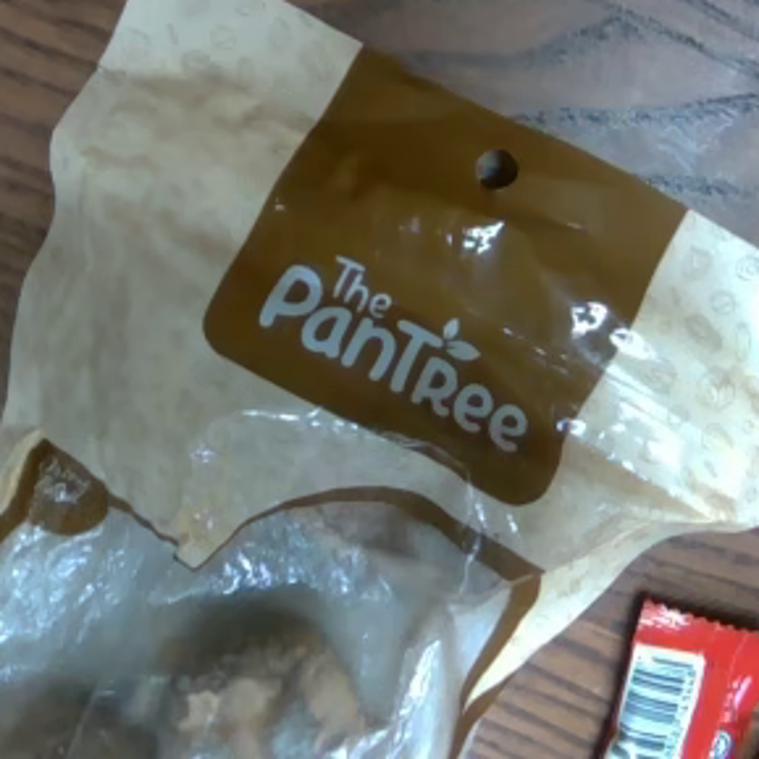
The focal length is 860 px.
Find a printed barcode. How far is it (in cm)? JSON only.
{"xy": [663, 678], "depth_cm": 18.9}
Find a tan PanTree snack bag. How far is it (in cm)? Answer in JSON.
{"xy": [413, 368], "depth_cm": 15.4}
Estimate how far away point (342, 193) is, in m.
0.156
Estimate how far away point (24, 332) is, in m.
0.177
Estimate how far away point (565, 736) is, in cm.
20.6
